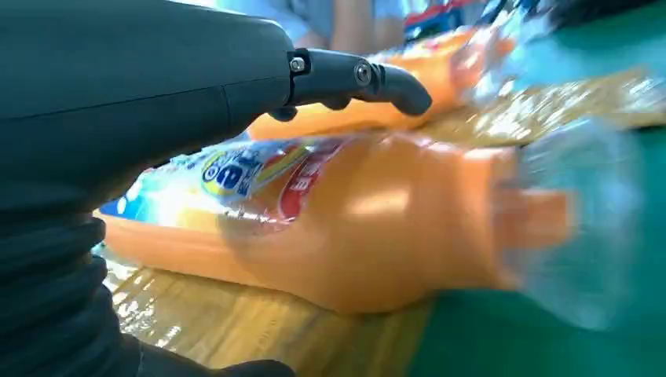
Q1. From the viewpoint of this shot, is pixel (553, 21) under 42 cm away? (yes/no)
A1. no

